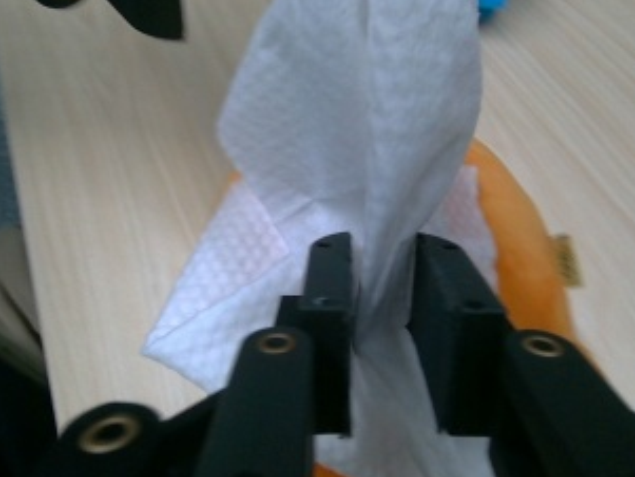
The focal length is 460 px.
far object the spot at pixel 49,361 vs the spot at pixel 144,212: spot at pixel 144,212
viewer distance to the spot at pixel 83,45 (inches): 12.7
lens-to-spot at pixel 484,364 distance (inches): 2.8
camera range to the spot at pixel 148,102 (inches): 11.5
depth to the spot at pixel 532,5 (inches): 11.9
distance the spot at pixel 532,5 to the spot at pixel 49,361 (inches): 14.0
